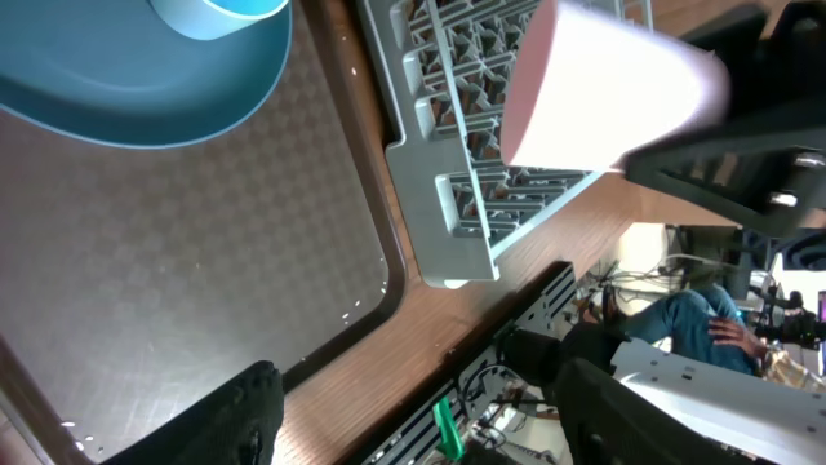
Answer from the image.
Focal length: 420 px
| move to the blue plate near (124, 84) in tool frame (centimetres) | 19.1 to the left, then 4.0 up, then 21.6 forward |
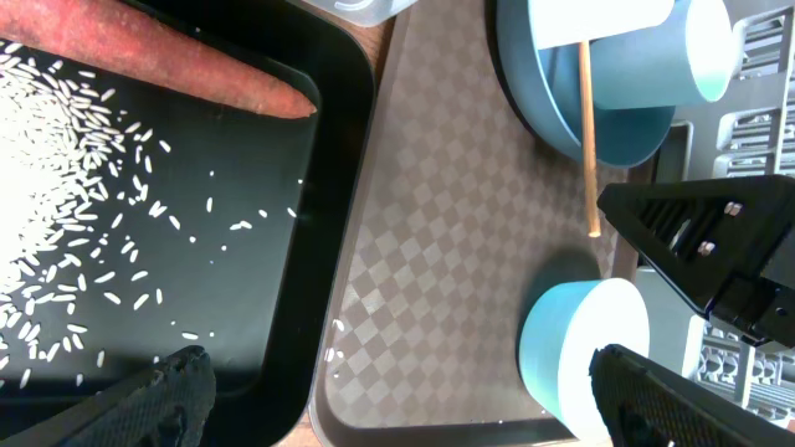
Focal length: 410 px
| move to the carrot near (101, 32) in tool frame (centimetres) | 10.5 to the left, then 7.1 up, then 8.6 forward |
